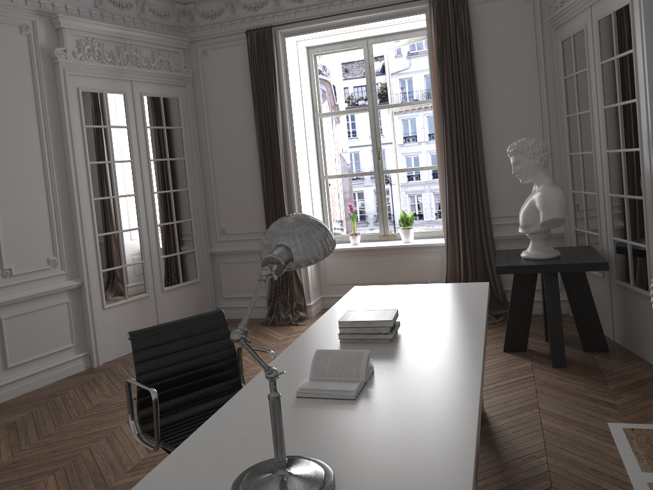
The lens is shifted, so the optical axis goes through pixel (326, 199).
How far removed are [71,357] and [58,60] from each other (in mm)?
2587

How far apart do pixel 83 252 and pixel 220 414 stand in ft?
11.6

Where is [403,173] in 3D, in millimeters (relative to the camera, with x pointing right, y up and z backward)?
(1274, 417, -9271)

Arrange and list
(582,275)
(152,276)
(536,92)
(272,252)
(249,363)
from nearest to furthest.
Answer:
(272,252)
(582,275)
(249,363)
(536,92)
(152,276)

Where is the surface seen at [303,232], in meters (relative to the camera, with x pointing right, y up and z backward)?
(-0.06, -0.09, -1.55)

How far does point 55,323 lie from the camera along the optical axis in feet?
15.9

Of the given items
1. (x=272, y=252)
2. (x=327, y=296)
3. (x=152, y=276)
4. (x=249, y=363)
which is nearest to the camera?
(x=272, y=252)

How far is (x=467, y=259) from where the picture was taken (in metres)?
5.46

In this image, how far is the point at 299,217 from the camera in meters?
1.59

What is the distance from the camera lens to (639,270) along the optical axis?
3.98m

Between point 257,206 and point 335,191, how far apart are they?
11.1 ft

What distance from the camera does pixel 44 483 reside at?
10.1ft

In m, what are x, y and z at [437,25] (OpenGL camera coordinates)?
(1.06, 1.66, -5.39)

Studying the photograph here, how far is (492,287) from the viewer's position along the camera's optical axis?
17.8 feet

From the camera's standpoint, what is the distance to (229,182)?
6.29 metres

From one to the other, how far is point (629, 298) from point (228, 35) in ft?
15.1

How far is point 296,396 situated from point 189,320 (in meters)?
0.85

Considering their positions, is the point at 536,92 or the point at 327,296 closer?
the point at 536,92

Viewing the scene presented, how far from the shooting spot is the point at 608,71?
4176mm

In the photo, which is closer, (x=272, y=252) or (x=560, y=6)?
(x=272, y=252)

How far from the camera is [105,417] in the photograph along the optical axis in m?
3.92

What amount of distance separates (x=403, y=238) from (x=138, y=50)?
11.1 feet

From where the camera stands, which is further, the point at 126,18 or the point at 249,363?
the point at 126,18
